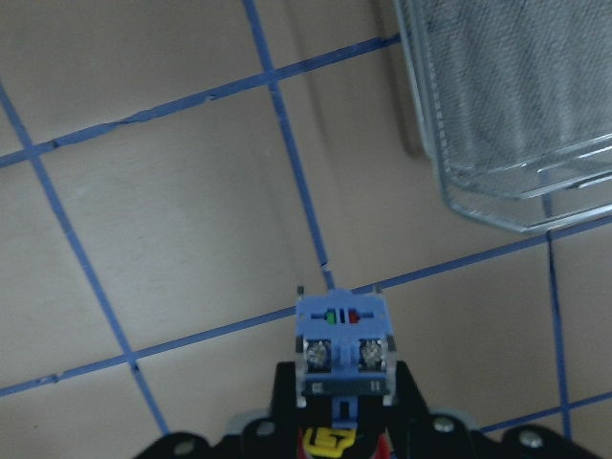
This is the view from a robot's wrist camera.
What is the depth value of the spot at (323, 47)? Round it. About 40 cm.
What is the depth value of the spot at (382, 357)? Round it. About 13 cm.
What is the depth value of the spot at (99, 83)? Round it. About 40 cm.
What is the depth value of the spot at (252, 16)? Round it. About 39 cm.
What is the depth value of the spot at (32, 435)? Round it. About 53 cm.
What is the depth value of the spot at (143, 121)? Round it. About 42 cm.
